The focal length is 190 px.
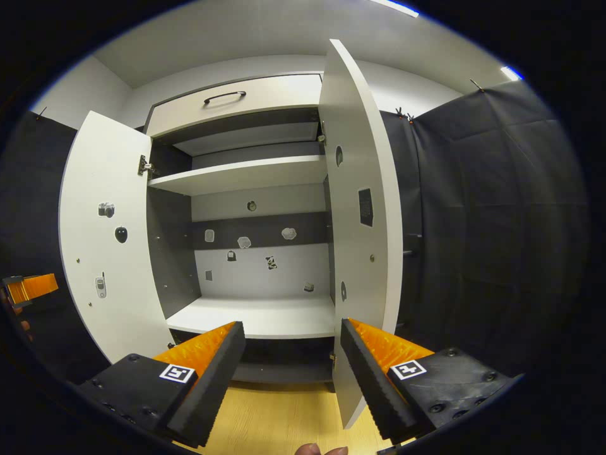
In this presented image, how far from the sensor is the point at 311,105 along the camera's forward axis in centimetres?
33.6

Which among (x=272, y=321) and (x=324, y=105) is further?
(x=272, y=321)

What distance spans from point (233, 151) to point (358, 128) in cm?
53.9

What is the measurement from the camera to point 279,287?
63.5cm

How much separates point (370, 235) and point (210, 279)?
624mm

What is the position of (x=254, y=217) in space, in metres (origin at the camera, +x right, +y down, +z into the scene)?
(-0.159, -0.038, 0.623)

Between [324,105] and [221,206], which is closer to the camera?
[324,105]

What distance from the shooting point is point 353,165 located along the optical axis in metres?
0.219

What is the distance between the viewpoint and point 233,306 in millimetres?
525

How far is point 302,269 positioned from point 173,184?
503 mm

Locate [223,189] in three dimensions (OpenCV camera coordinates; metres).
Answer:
(-0.251, -0.142, 0.566)

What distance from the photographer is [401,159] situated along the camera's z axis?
736 mm

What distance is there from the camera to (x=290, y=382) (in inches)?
14.90

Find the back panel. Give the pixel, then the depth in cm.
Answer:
[264, 265], 63.0 cm

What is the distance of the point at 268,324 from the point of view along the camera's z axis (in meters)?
0.421

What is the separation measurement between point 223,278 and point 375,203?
2.025 ft

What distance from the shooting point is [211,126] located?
0.367 meters

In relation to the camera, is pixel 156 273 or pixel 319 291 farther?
pixel 319 291
